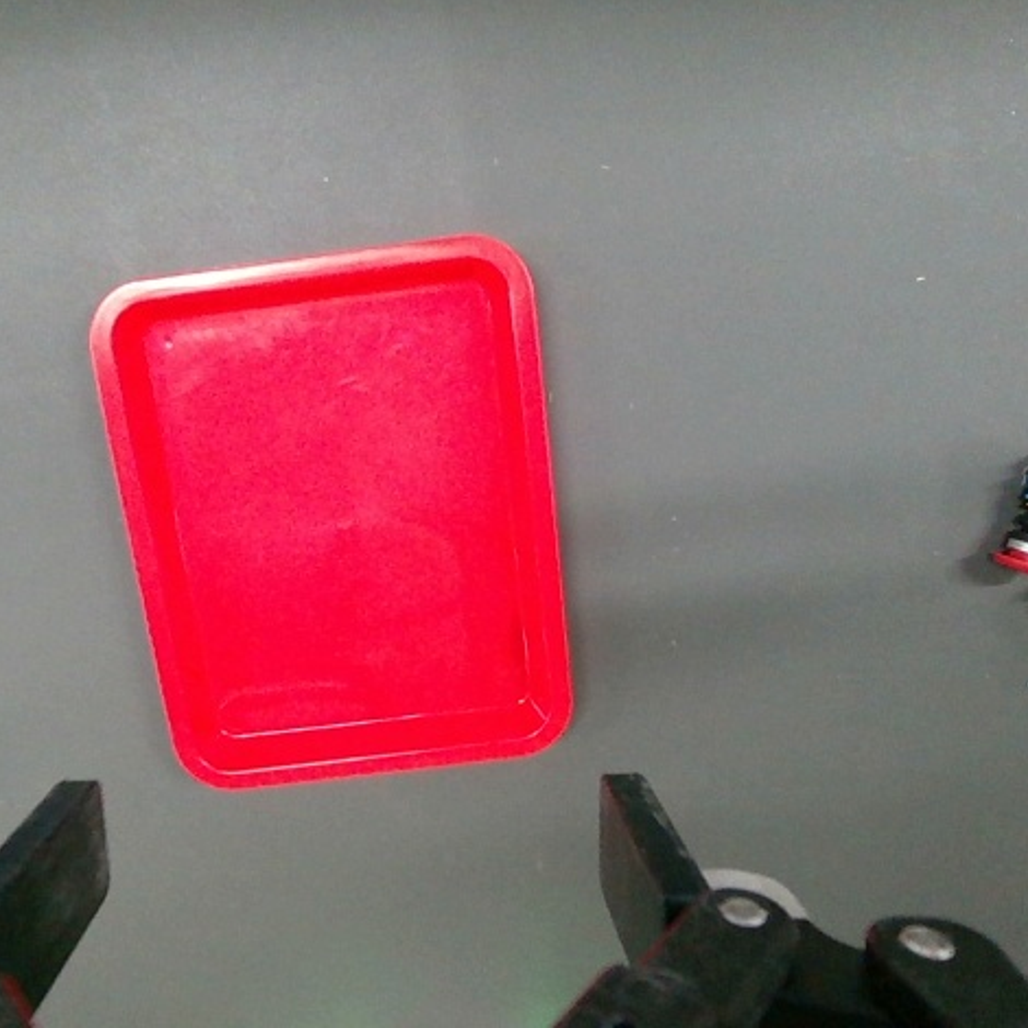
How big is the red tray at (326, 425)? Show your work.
Actual span: about 33.5 cm
Edges: (303, 258), (375, 771)
Apparent span = sqrt((375 - 303)^2 + (771 - 258)^2) = 518 px
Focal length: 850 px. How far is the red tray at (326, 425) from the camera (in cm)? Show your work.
Depth = focal length * actual span / apparent span = 850 * 33.5 / 518 = 55.0 cm
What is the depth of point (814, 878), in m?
0.615
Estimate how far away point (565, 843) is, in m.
0.609
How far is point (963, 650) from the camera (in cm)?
57.5
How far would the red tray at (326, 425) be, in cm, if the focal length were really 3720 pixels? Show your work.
Depth = focal length * actual span / apparent span = 3720 * 33.5 / 518 = 240.6 cm
